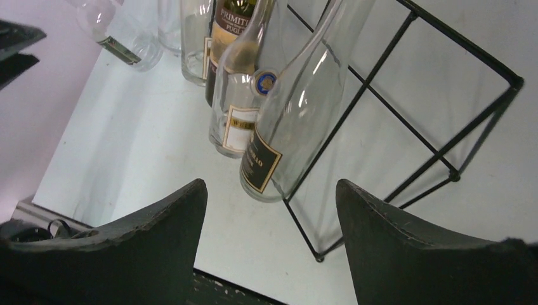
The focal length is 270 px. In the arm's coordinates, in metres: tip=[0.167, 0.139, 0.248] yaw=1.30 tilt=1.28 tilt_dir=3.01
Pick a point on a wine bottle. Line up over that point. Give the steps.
Wine bottle: at (299, 108)
Where the gripper would land: (347, 226)
Error right in the image ≈ -0.011 m
Error up in the image ≈ 0.101 m
Image right, in the arm's axes = (cos(yaw), sin(yaw)) = (cos(1.30), sin(1.30)) = (0.267, 0.964)
Image up, in the arm's axes = (-sin(yaw), cos(yaw)) = (-0.964, 0.267)
Move = error right · image right + error up · image up = -0.011 · (0.267, 0.964) + 0.101 · (-0.964, 0.267) = (-0.100, 0.016) m
Goal = tip + move = (0.167, 0.139) + (-0.100, 0.016) = (0.067, 0.155) m
Length of the move = √((-0.100)² + 0.016²) = 0.101 m
Already lined up (within 0.02 m)? 0.101 ≥ 0.02, so no
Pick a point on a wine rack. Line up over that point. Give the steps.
Wine rack: at (505, 72)
Where the gripper would land: (347, 226)
Error right in the image ≈ 0.130 m
Error up in the image ≈ 0.062 m
Image right, in the arm's axes = (cos(yaw), sin(yaw)) = (cos(1.30), sin(1.30)) = (0.267, 0.964)
Image up, in the arm's axes = (-sin(yaw), cos(yaw)) = (-0.964, 0.267)
Move = error right · image right + error up · image up = 0.130 · (0.267, 0.964) + 0.062 · (-0.964, 0.267) = (-0.025, 0.142) m
Goal = tip + move = (0.167, 0.139) + (-0.025, 0.142) = (0.142, 0.281) m
Length of the move = √((-0.025)² + 0.142²) = 0.144 m
Already lined up (within 0.02 m)? 0.144 ≥ 0.02, so no
